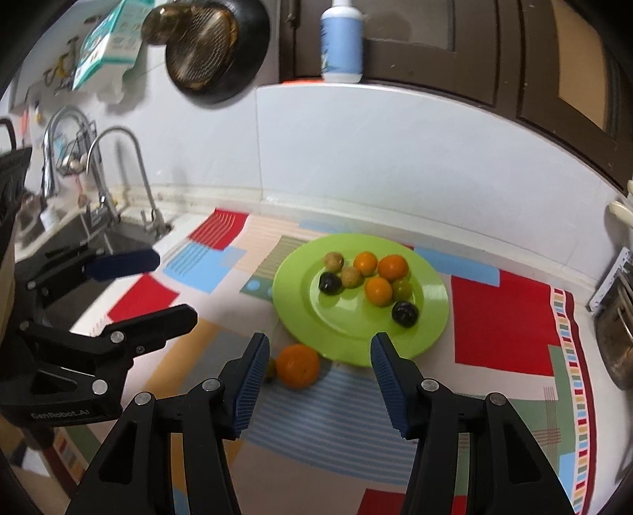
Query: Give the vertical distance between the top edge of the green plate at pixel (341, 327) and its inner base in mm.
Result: 15 millimeters.
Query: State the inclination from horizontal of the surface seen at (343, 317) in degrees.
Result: 2°.
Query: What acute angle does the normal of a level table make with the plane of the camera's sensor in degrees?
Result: 38°.
